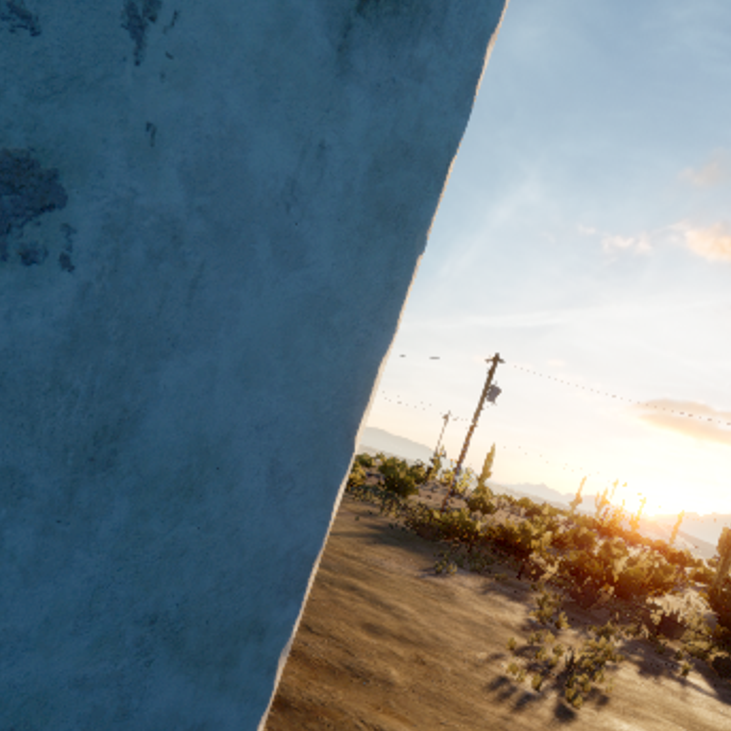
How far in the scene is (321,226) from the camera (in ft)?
6.68

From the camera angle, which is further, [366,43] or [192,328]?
[366,43]

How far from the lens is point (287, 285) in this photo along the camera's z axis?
1.98m

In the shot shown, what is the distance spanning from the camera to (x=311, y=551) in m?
2.16

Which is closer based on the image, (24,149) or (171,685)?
(24,149)

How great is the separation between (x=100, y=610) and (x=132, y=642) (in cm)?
15

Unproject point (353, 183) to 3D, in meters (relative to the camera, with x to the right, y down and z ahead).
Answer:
(-0.05, -0.50, 2.10)

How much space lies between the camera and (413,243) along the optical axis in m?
2.29

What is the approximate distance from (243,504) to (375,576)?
615 inches

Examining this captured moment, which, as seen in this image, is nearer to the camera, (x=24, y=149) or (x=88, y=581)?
(x=24, y=149)

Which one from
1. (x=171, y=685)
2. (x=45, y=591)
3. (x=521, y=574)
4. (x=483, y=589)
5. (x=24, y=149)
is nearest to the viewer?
(x=24, y=149)

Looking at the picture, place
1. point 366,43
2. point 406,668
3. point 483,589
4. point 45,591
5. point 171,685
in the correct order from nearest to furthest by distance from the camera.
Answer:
point 45,591 → point 171,685 → point 366,43 → point 406,668 → point 483,589

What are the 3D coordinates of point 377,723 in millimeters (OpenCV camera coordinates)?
(136, 4172, 7387)

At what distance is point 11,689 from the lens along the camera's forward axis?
1.53 meters

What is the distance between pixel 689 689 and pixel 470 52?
17.6 m

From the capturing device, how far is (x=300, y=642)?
31.3 ft

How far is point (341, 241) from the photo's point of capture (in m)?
2.09

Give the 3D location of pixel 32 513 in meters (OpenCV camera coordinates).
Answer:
(-0.81, 0.36, 1.54)

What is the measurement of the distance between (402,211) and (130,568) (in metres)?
1.35

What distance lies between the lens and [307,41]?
1934mm

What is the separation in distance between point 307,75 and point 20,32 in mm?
738

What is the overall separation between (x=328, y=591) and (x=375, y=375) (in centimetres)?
1213

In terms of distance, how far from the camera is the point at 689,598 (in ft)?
138
